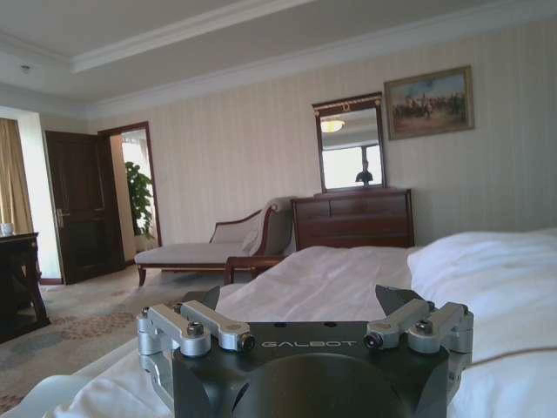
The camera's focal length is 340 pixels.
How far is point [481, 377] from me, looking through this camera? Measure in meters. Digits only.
0.34
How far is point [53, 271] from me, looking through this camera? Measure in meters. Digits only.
4.20
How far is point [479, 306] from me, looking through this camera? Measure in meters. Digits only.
0.43
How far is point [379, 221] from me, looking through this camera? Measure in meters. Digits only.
3.10
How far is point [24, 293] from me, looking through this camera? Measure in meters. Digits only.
2.97
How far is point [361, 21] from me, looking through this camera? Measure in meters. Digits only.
3.08
